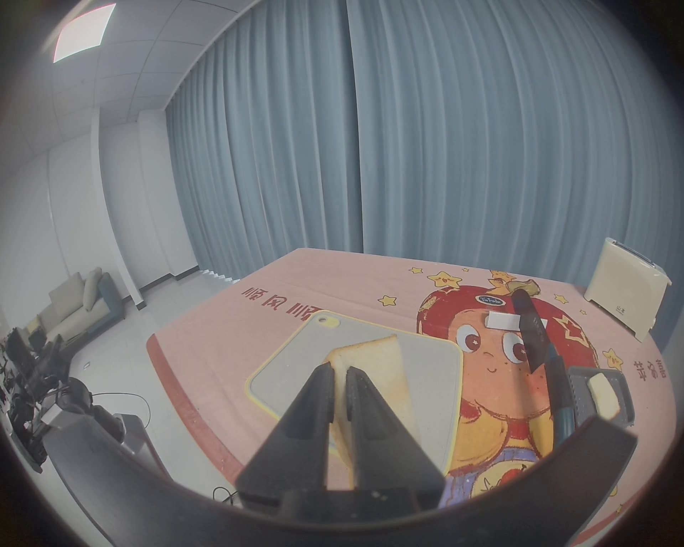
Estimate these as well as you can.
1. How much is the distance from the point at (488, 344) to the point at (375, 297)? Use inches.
8.7 inches
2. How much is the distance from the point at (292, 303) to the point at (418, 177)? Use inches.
34.5 inches
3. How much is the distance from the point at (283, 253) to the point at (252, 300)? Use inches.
46.6 inches
